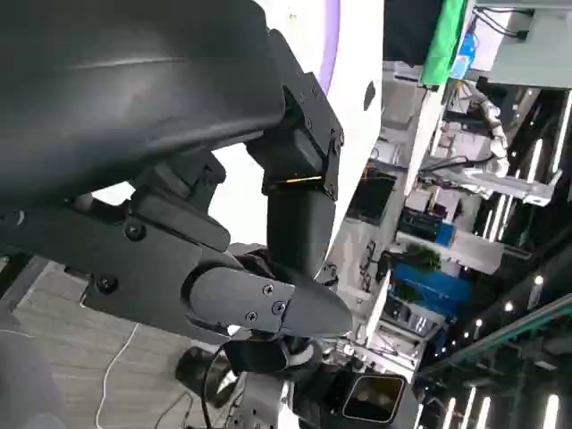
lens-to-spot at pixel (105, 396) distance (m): 1.36
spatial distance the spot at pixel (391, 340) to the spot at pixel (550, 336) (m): 1.96
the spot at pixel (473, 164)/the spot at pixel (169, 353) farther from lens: spot at pixel (473, 164)
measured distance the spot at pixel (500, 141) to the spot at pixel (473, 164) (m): 0.20
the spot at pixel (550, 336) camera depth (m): 3.30
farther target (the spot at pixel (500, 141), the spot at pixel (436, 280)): spot at pixel (436, 280)
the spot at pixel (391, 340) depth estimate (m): 4.83
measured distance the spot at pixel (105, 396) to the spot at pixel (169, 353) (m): 0.35
